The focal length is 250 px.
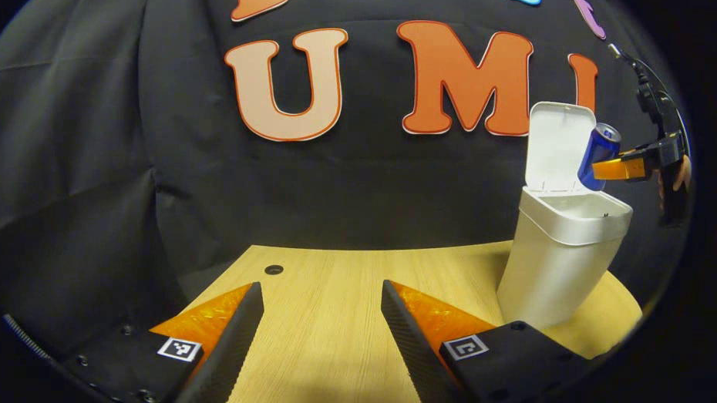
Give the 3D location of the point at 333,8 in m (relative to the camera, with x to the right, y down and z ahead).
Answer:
(-0.040, -0.559, 0.447)

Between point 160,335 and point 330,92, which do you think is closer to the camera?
point 160,335

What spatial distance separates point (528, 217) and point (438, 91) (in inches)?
14.65

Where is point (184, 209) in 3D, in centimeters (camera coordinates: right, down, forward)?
(-51.7, 4.1, 61.2)

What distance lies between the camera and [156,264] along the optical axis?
1.812 ft

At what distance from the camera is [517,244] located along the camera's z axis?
1.314 ft

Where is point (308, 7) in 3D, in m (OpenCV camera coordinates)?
(-0.110, -0.579, 0.450)

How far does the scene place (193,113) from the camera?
53.6cm

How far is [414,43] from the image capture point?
1.525ft

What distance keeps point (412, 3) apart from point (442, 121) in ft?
1.202

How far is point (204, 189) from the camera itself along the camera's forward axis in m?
0.616

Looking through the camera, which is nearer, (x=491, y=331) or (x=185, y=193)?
(x=491, y=331)

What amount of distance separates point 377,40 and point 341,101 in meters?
0.202

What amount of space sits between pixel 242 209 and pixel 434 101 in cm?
63.7

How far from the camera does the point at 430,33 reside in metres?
0.449

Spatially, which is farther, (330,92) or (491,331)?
(330,92)

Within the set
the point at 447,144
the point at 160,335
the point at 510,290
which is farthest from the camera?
the point at 447,144

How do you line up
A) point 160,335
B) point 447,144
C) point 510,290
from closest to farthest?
point 160,335 → point 510,290 → point 447,144

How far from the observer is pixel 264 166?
0.636 metres

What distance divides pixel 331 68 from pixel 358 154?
24.9 centimetres

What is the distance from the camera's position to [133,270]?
0.466m

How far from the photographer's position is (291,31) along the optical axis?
482 mm
